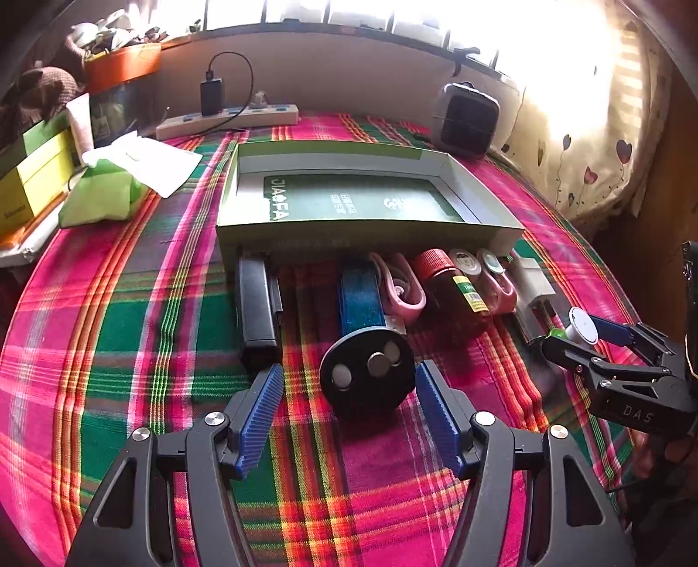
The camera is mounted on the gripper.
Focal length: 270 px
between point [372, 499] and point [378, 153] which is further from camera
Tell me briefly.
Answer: Point [378, 153] is farther.
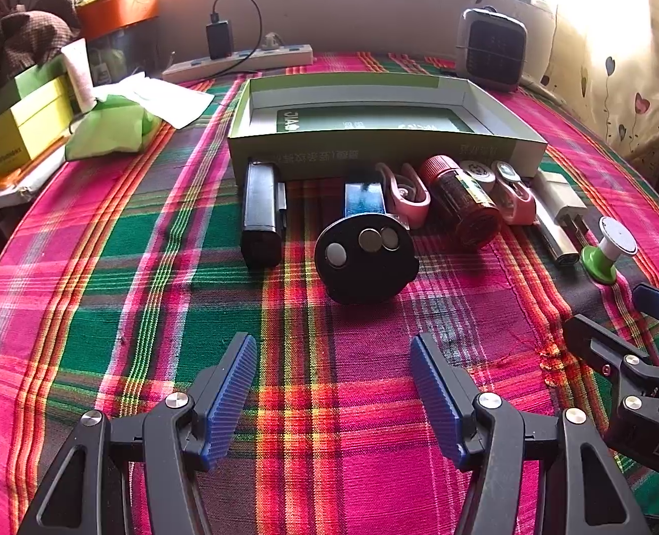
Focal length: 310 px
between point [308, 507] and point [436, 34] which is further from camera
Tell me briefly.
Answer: Point [436, 34] is farther.
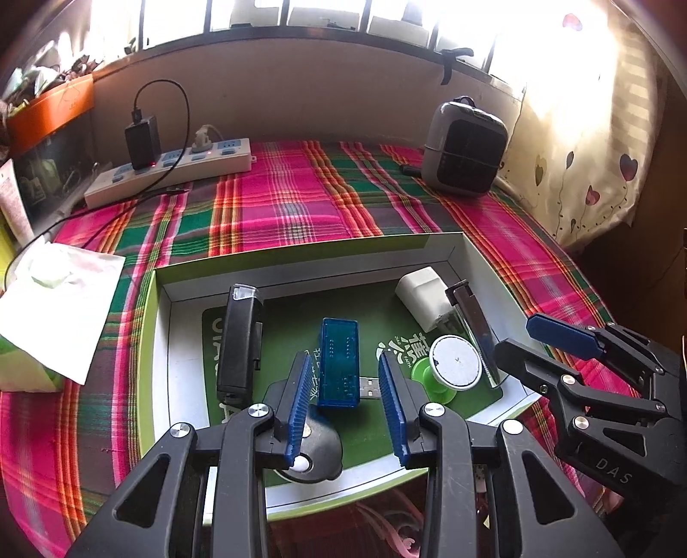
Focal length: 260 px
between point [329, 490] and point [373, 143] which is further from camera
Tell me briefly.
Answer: Point [373, 143] is farther.
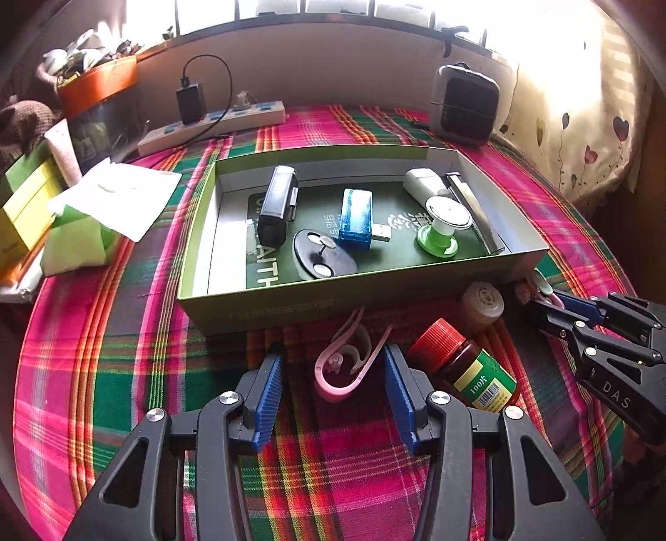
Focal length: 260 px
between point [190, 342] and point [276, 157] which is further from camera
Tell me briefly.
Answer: Point [276, 157] is farther.
